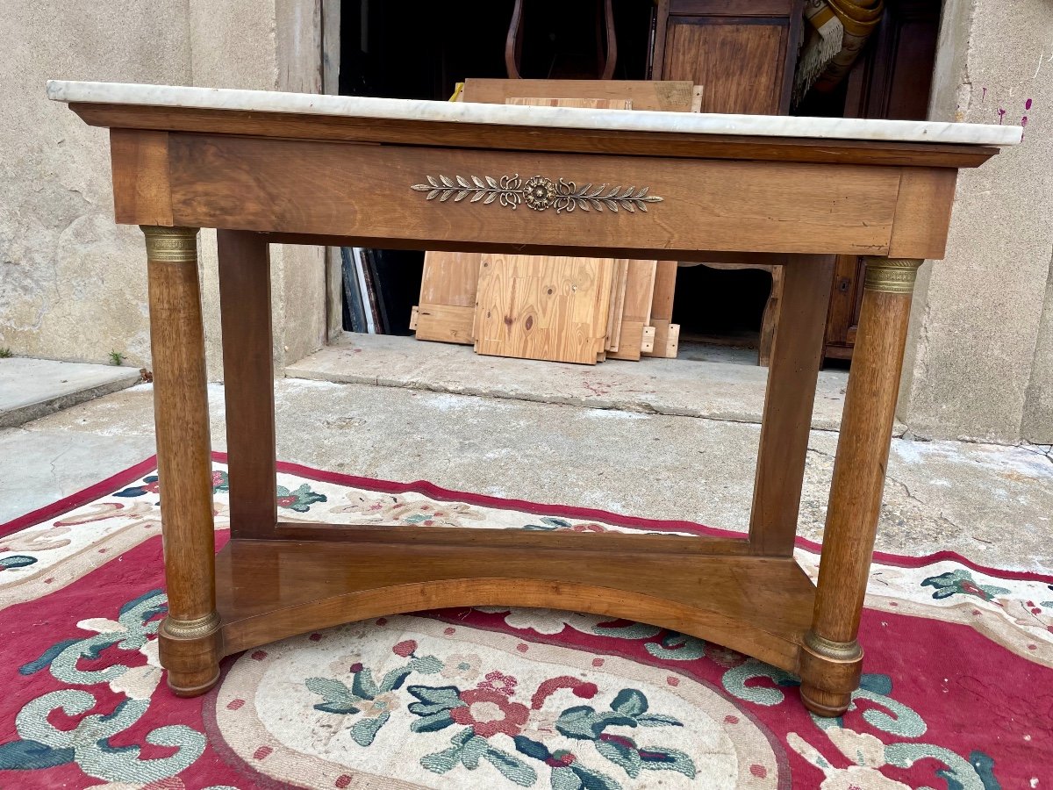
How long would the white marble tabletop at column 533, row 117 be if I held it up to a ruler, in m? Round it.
1.18m
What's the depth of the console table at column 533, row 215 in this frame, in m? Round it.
1.26m
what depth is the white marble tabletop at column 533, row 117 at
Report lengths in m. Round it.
1.18m
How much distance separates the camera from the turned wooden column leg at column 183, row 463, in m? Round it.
1.33m
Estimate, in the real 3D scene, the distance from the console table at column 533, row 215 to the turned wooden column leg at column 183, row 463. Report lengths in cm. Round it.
58cm
